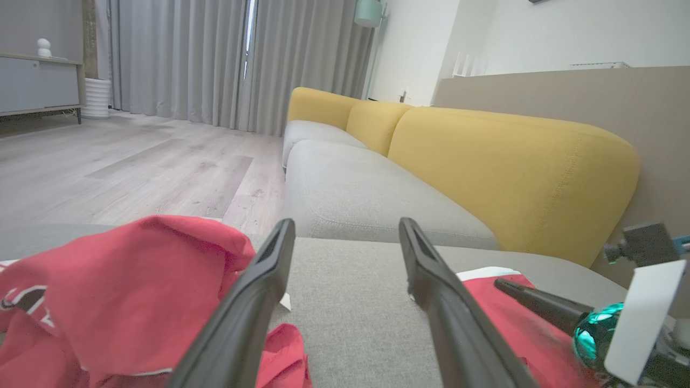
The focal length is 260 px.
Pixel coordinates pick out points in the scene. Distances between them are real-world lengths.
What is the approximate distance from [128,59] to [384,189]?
139.42 inches

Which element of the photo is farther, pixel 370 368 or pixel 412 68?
pixel 412 68

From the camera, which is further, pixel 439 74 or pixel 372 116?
pixel 372 116

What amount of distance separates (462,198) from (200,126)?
10.115 feet

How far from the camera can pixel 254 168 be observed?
6.336ft

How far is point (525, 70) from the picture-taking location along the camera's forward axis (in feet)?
4.663

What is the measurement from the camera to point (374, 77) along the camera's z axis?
3.050 metres

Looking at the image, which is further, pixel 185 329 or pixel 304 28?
pixel 304 28

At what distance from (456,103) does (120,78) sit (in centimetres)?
348.8

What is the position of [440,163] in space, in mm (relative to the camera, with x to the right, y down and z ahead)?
(405, -184, 1122)

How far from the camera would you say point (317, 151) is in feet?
3.896

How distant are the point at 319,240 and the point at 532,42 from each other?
1736mm

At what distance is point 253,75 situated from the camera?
312.8cm

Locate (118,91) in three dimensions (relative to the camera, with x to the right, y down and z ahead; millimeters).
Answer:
(-2543, -1292, 2848)

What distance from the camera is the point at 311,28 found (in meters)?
3.067

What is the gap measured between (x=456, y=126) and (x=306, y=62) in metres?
2.719

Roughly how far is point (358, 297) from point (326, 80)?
11.378 feet

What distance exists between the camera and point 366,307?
28.0 cm

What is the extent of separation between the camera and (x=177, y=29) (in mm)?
2791

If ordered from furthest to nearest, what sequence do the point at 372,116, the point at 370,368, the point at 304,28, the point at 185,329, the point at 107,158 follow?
the point at 304,28 > the point at 372,116 > the point at 107,158 > the point at 370,368 > the point at 185,329

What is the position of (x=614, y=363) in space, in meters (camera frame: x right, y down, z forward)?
(0.182, 0.107, 0.167)

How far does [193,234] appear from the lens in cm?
16.7

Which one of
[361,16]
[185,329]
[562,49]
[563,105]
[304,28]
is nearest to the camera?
[185,329]
